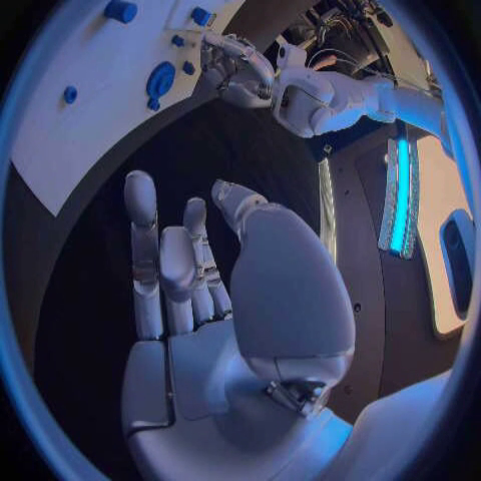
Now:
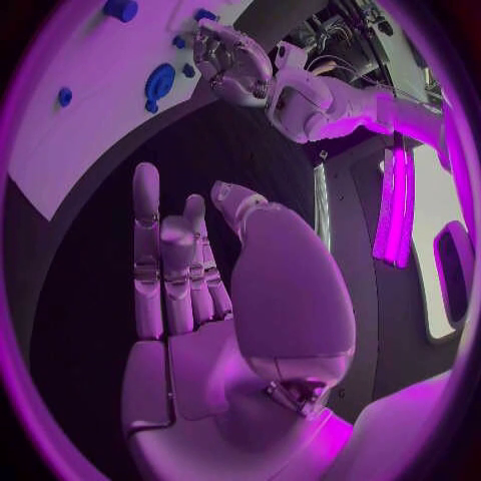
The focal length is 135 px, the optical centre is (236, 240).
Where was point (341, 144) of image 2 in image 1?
[345, 137]
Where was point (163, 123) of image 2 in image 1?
[165, 122]
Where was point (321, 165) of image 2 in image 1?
[325, 160]
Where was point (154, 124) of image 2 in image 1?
[156, 123]
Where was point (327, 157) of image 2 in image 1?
[331, 152]
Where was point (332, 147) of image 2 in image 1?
[336, 141]
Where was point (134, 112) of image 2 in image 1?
[136, 111]
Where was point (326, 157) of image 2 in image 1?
[330, 152]
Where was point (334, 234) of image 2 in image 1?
[340, 229]
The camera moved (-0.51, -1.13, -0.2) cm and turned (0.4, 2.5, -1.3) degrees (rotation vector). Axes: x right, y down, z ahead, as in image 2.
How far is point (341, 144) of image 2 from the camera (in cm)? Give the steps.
Same point in image 1: (345, 137)
Lens distortion: too large to triangulate
Depth by eye ~ 176.1 cm
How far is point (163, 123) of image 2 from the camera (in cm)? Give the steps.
Same point in image 1: (165, 122)
Lens distortion: too large to triangulate
Depth by eye ~ 29.9 cm
